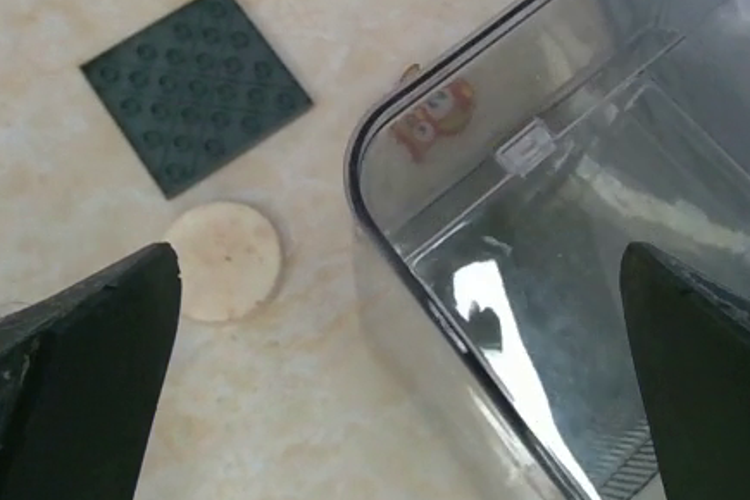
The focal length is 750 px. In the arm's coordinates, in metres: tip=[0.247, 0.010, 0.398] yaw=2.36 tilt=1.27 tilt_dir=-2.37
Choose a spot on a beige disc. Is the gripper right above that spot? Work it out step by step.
Beige disc: pixel (221, 237)
Going straight down, the gripper lands at: (383, 402)
Offset right in the picture ≈ -0.117 m
Offset up in the picture ≈ 0.111 m
Picture right, in the arm's axes = (cos(yaw), sin(yaw)) = (cos(2.36), sin(2.36)) = (-0.710, 0.704)
Picture up, in the arm's axes = (-sin(yaw), cos(yaw)) = (-0.704, -0.710)
Move = offset right × picture right + offset up × picture up = -0.117 × (-0.710, 0.704) + 0.111 × (-0.704, -0.710) = (0.005, -0.161) m
Target = tip + move = (0.247, 0.010) + (0.005, -0.161) = (0.252, -0.151) m
Distance to move = √(0.005² + (-0.161)²) = 0.161 m
Lined up (within 0.02 m)? 0.161 ≥ 0.02, so no
